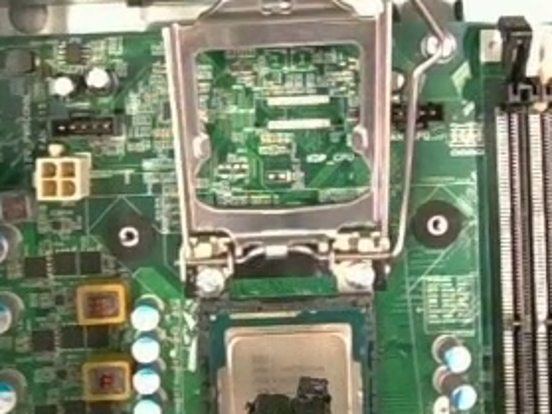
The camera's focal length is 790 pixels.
depth of the surface at (347, 74)
1: 10.0 cm
2: 19.1 cm
Answer: 2
How far off is the surface at (92, 125) from whoever took this picture?
1: 18.2 cm
2: 4.3 cm
3: 8.9 cm
Answer: 1
Guess how far the cpu located at (276, 359) is from the lens.
1: 19.1 cm
2: 77.4 cm
3: 38.4 cm
Answer: 1
